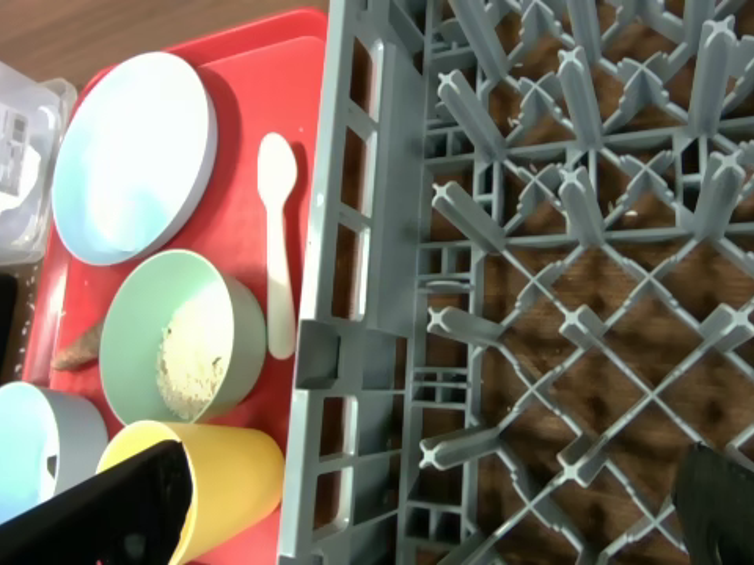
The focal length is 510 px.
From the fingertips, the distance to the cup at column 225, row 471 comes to 21 centimetres.
